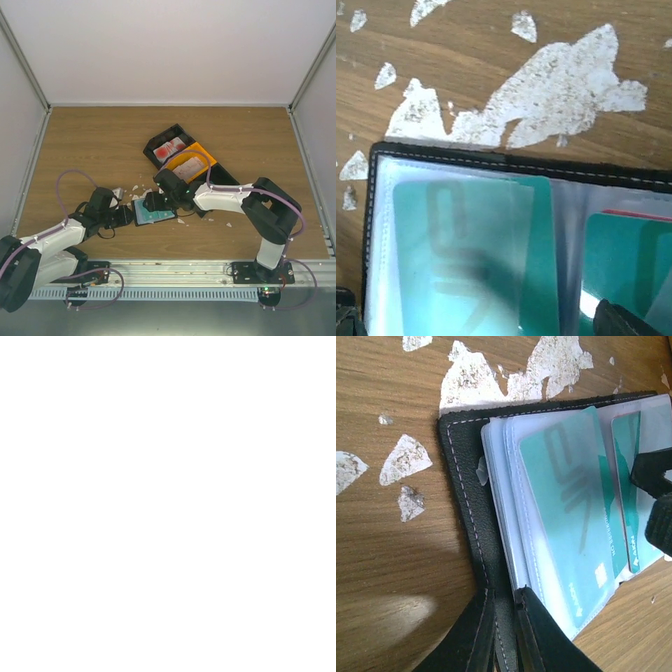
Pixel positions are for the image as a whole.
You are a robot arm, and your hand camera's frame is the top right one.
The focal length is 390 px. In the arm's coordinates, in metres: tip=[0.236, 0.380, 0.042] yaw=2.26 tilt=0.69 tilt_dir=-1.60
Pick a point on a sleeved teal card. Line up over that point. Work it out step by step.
Sleeved teal card: at (478, 283)
Spot straight below the gripper: (516, 307)
Error right in the picture ≈ -0.012 m
Error up in the picture ≈ 0.006 m
Picture right, in the arm's axes = (cos(yaw), sin(yaw)) = (cos(2.26), sin(2.26)) = (-0.636, 0.772)
Picture up, in the arm's axes = (-sin(yaw), cos(yaw)) = (-0.772, -0.636)
Move = error right · picture right + error up · picture up = -0.012 · (-0.636, 0.772) + 0.006 · (-0.772, -0.636) = (0.003, -0.013) m
Goal = tip + move = (0.236, 0.380) + (0.003, -0.013) = (0.239, 0.367) m
Length of the move = √(0.003² + (-0.013)²) = 0.013 m
Lined up to begin with (within 0.02 m)? 0.013 < 0.02, so yes
